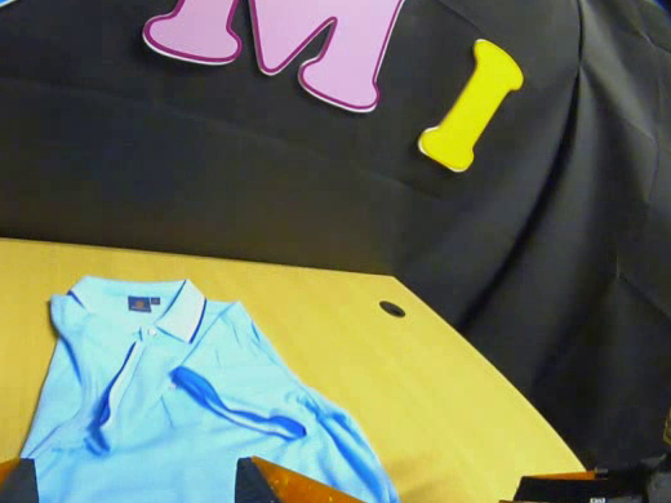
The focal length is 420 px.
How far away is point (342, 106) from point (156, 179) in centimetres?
28.0

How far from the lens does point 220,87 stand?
1.435 ft

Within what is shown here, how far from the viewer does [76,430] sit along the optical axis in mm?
226

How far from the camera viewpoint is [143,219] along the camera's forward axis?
501 millimetres

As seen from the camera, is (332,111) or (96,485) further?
(332,111)

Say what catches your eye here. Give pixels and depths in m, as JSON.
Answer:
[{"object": "shirt", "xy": [169, 480], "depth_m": 0.236}]

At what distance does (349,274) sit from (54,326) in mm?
563

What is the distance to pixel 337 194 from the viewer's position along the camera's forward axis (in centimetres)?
65.3

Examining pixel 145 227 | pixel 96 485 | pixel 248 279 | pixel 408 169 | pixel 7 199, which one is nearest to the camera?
pixel 96 485

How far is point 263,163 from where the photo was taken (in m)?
0.54

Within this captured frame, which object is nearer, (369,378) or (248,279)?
(369,378)

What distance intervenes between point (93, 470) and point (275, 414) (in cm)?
17.1

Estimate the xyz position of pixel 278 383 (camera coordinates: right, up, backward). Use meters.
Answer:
(-0.050, -0.148, -0.391)

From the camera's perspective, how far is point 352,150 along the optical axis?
61.2 cm

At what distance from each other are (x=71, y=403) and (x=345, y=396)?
292 millimetres

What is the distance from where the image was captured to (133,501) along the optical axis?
0.671ft

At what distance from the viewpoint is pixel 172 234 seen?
540 mm

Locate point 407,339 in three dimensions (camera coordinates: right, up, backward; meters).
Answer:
(0.124, -0.152, -0.652)
